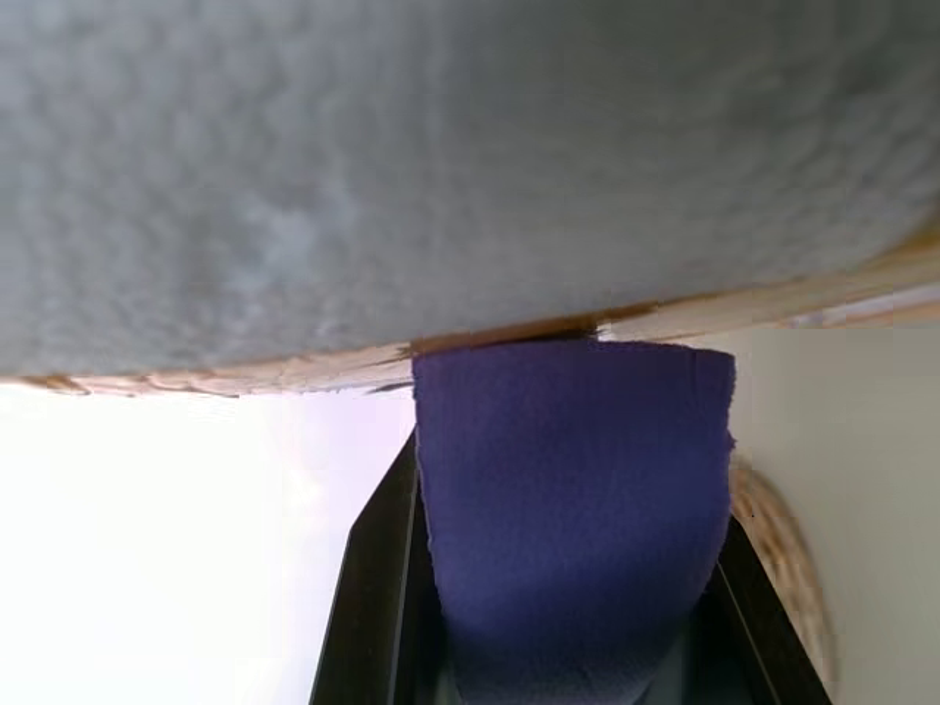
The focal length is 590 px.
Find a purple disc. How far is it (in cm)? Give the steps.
Location: (572, 514)
Edge pixels: (426, 521), (727, 521)
Apparent size = 727 - 426 = 301 px
Real size ≈ 3.3 cm
Depth = focal length × real size / apparent size = 590 × 3.3 / 301 = 6.5 cm
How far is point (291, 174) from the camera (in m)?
0.045
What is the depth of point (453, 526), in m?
0.061
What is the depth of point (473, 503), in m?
0.060
